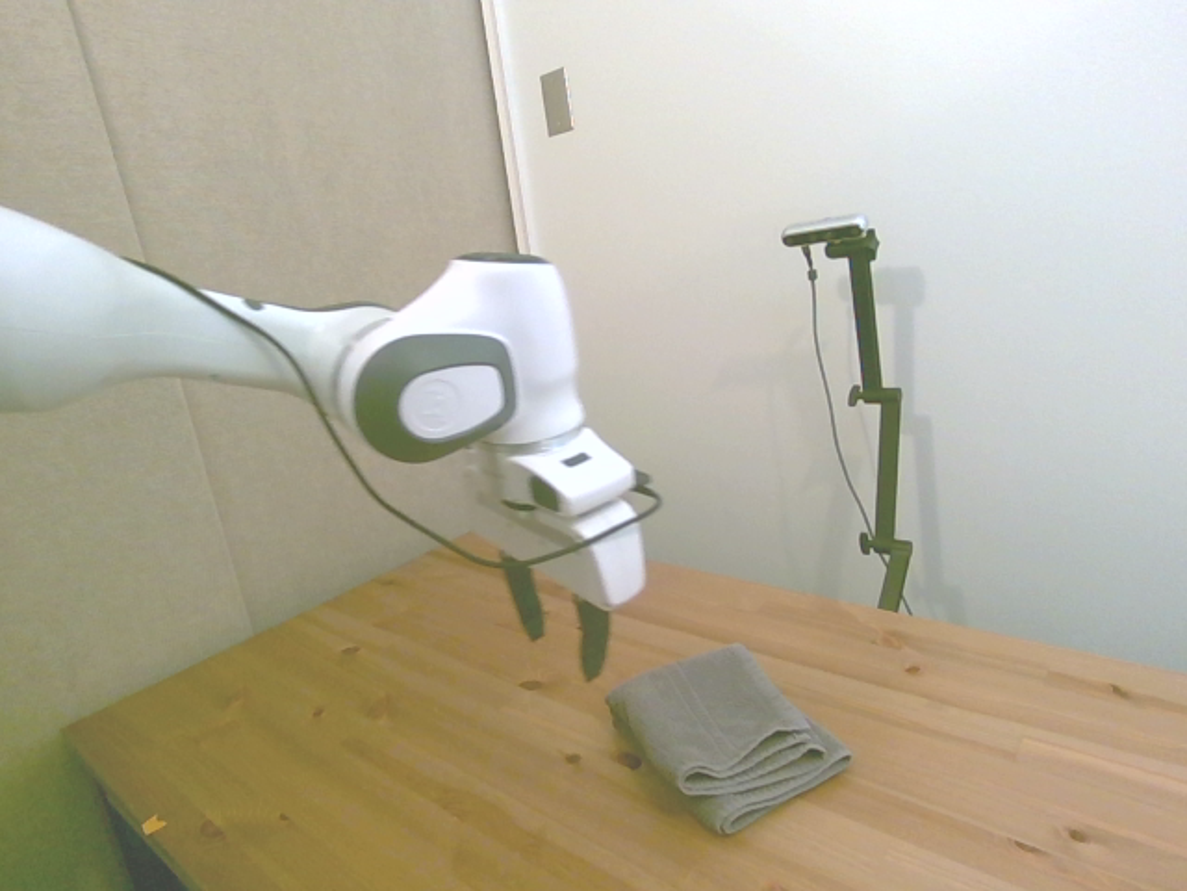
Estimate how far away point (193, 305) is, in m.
0.48
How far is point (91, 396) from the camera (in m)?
0.40
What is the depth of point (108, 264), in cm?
39.3
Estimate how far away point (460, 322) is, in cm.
48.9
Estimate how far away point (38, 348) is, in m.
0.35
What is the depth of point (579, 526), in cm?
52.4
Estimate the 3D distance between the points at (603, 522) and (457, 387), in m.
0.14
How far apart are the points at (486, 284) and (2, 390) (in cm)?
26.9
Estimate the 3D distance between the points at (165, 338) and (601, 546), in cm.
31.5
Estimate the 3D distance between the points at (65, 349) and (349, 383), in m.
0.15
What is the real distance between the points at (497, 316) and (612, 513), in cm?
16.1
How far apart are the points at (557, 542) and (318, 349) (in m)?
0.23
